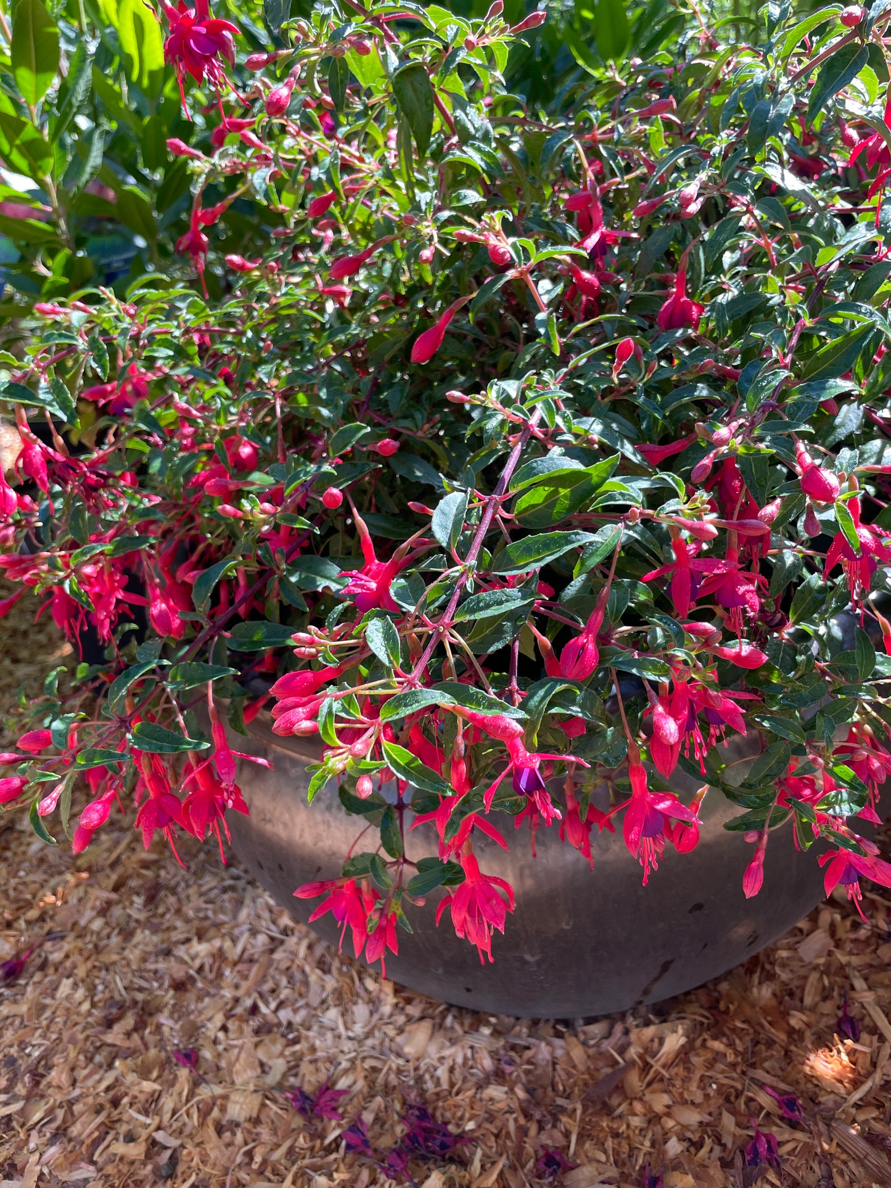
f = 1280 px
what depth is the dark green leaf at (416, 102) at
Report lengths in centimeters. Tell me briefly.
86.3 cm or so.
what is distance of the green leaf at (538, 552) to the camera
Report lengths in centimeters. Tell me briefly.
Approximately 71.5 cm.
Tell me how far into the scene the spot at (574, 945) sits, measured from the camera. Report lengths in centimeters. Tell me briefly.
Close to 98.8 cm.
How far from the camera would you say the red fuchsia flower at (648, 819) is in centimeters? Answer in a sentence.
It's about 73.3 cm away.
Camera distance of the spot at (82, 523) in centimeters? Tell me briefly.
Estimated at 97.4 cm.
